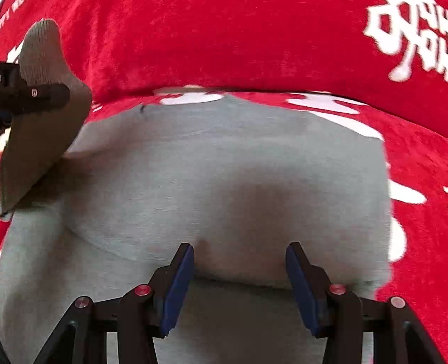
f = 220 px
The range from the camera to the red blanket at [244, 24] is 0.218 m.
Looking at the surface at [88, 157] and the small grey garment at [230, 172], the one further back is the surface at [88, 157].
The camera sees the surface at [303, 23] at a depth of 0.197 m.
